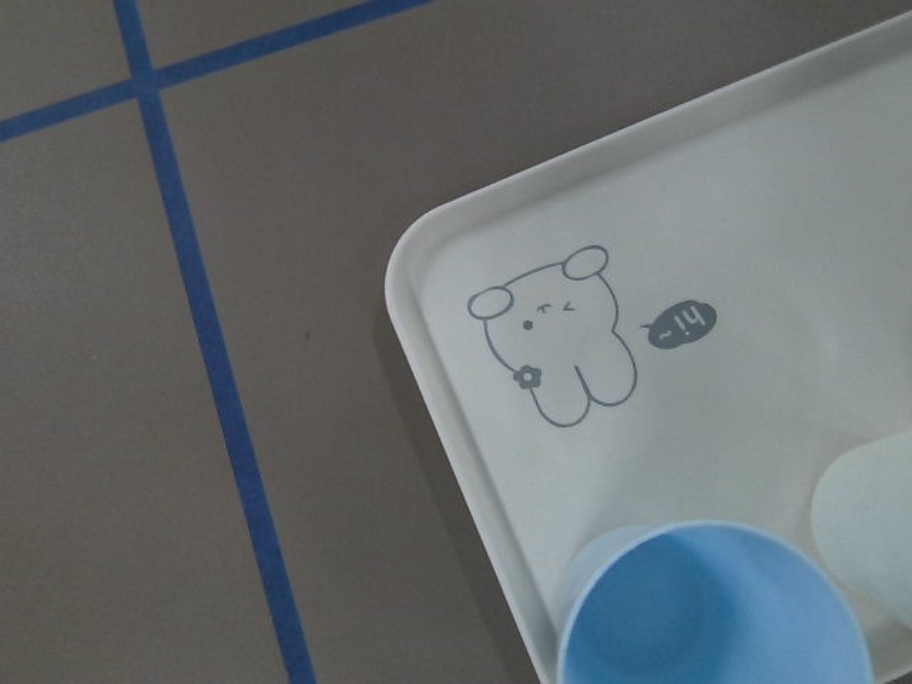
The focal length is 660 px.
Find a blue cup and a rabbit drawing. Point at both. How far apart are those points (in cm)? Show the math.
Blue cup: pixel (714, 612), depth ≈ 23.5 cm
Rabbit drawing: pixel (555, 335), depth ≈ 26.2 cm
Offset in the image plane ≈ 11.2 cm
Depth offset = 26.2 - 23.5 = 2.7 cm
Straight-line distance = sqrt(offset in the image plane^2 + depth offset^2) = sqrt(11.2^2 + 2.7^2) = 11.5 cm
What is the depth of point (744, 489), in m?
0.25
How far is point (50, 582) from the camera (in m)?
0.26
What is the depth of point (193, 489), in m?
0.26
